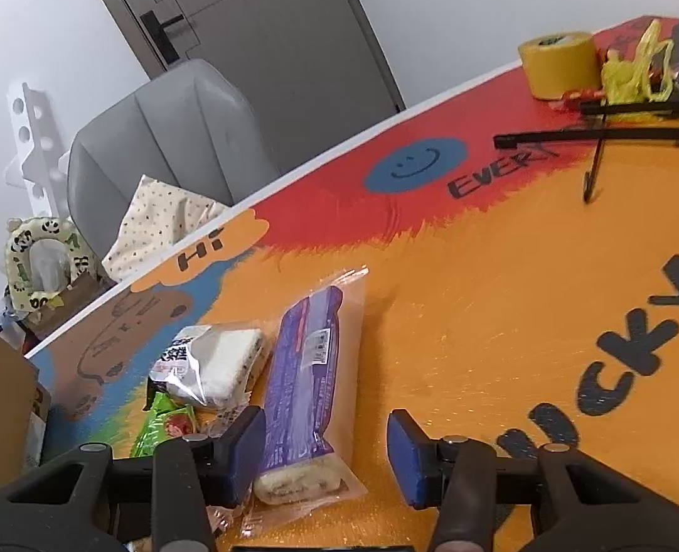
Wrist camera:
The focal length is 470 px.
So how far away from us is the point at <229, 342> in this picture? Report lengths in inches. 10.6 inches.
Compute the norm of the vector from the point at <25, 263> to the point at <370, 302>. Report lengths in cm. 163.3 centimetres.
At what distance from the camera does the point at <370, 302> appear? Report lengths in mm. 281 millimetres.
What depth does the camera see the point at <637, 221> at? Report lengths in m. 0.234 metres.
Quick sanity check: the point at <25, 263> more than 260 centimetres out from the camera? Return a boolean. False
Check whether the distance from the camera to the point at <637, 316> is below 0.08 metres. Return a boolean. False
